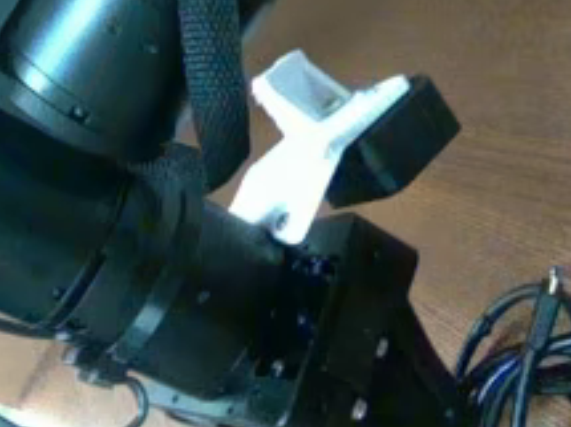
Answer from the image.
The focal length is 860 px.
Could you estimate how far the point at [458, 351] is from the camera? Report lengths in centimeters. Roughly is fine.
Around 38 cm.
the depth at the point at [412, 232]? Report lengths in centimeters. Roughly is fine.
Around 46 cm.
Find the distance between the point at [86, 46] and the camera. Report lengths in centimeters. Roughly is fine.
Around 19 cm.
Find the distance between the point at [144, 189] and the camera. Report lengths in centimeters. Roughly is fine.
Around 23 cm.
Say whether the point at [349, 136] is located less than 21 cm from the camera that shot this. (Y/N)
N.
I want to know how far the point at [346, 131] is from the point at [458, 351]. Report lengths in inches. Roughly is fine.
Around 6 in.
